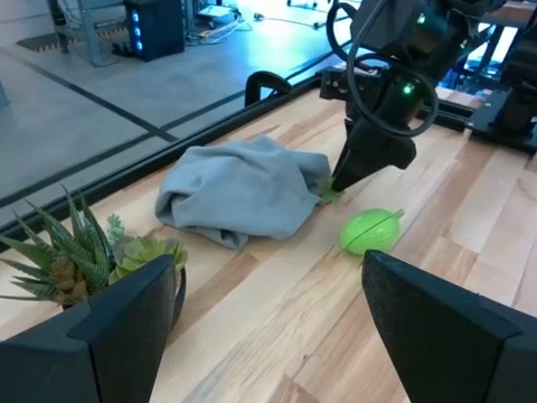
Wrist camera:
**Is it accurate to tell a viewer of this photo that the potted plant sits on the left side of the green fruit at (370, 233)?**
Yes

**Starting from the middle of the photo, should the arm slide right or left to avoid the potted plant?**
Right

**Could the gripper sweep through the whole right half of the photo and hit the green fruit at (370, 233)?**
Yes

